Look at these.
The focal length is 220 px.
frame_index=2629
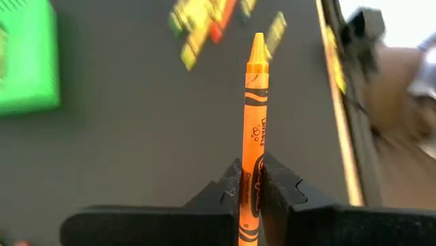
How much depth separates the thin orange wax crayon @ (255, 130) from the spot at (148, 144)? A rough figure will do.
Roughly 6 in.

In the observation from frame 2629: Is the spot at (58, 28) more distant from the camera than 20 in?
No.

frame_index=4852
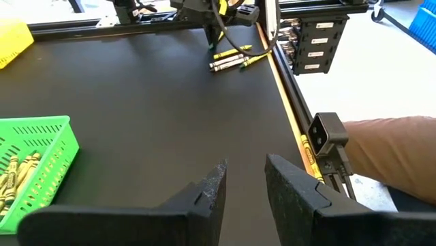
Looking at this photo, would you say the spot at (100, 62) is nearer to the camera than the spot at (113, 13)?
Yes.

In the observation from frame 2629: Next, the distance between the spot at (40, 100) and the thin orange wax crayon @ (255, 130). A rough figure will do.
Roughly 9 in.

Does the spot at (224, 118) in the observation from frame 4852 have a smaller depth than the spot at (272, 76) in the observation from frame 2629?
No.

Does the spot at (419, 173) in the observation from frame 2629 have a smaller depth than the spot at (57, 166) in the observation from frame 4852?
No.

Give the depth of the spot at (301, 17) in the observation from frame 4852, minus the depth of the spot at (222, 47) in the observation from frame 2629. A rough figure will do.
12 in.

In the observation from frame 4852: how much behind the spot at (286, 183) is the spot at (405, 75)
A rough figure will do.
Roughly 62 in.

